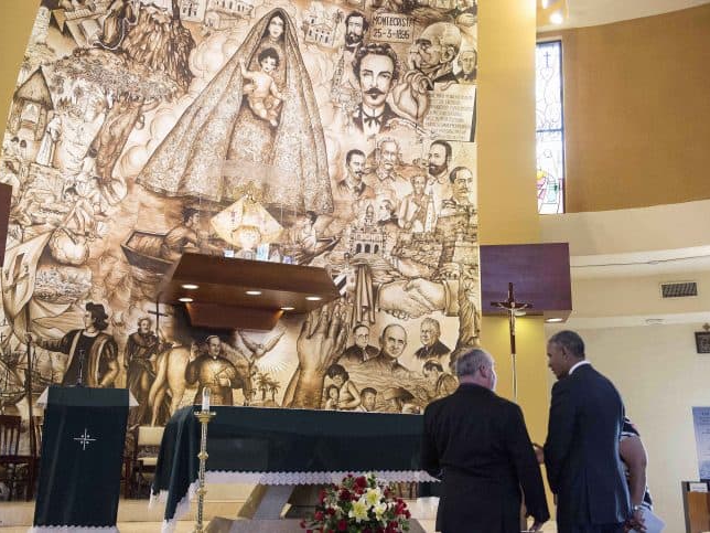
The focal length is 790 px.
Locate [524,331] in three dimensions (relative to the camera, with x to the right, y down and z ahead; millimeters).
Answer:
(2151, 826, 10044)

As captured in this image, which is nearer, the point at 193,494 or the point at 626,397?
the point at 193,494

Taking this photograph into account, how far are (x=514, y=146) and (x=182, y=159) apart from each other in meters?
4.40

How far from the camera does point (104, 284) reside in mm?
9436

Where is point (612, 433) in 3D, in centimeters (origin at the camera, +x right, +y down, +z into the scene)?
(125, 81, 383)

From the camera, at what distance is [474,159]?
35.3 ft

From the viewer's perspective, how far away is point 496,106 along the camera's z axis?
10890mm

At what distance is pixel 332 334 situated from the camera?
1013 centimetres

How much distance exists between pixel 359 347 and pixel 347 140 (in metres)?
2.80

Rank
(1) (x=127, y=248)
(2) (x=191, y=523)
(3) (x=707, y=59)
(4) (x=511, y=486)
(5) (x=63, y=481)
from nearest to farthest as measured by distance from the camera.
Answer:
1. (4) (x=511, y=486)
2. (5) (x=63, y=481)
3. (2) (x=191, y=523)
4. (1) (x=127, y=248)
5. (3) (x=707, y=59)

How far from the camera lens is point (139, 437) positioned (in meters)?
9.13

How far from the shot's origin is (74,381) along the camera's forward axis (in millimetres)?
9064

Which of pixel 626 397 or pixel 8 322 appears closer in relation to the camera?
pixel 8 322

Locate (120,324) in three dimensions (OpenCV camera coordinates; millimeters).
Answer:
(-2769, 691, 9403)

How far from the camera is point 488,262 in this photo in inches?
401

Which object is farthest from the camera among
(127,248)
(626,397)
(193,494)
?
(626,397)

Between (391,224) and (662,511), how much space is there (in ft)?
23.6

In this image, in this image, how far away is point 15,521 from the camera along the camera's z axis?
7831 mm

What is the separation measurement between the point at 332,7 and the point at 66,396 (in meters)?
6.82

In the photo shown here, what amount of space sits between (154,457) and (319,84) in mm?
5275

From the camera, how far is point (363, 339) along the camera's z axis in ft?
33.4

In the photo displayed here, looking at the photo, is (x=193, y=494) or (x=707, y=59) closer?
(x=193, y=494)

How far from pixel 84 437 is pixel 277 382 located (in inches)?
139
